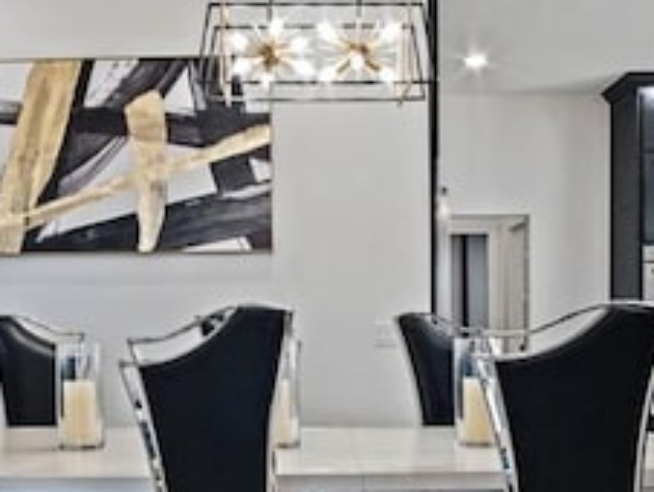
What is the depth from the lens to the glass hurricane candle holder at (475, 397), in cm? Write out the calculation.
Edge pixels: (468, 335), (477, 446)
True span across the view ≈ 31.2 cm
Apparent span = √((477 − 468)² + (446 − 335)²) = 111 px
Focal length ≈ 1050 px
Distance = focal length × true span ÷ apparent span = 1050 × 31.2 ÷ 111 = 295.1 cm
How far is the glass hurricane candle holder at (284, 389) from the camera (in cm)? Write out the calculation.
Edge pixels: (291, 330), (291, 448)
True span across the view ≈ 33.3 cm
Apparent span = 448 − 330 = 118 px
Distance = focal length × true span ÷ apparent span = 1050 × 33.3 ÷ 118 = 296.3 cm
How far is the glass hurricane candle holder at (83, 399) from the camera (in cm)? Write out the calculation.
Edge pixels: (79, 335), (80, 449)
True span across the view ≈ 31.8 cm
Apparent span = √((80 − 79)² + (449 − 335)²) = 114 px
Distance = focal length × true span ÷ apparent span = 1050 × 31.8 ÷ 114 = 292.9 cm
